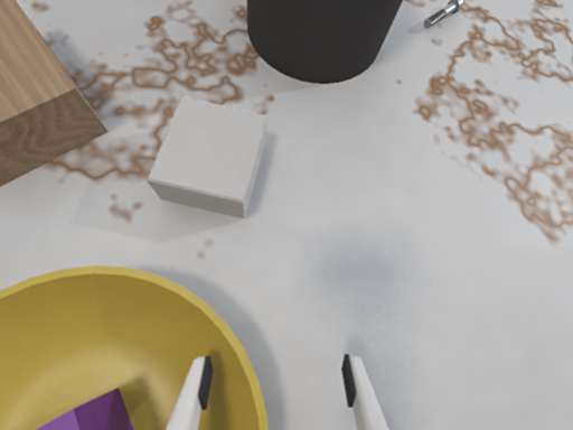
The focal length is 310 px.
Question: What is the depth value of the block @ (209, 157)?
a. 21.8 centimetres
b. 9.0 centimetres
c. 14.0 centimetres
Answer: c

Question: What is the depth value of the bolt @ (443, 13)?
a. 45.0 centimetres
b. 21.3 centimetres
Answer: b

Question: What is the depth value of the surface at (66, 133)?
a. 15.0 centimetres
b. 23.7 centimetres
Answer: a

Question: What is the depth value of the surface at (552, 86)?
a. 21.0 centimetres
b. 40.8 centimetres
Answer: a

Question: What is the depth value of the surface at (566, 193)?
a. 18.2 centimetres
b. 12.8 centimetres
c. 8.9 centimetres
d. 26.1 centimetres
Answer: a

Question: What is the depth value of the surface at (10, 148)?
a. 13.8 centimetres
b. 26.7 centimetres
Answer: a

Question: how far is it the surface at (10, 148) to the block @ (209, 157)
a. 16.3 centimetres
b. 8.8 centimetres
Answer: b

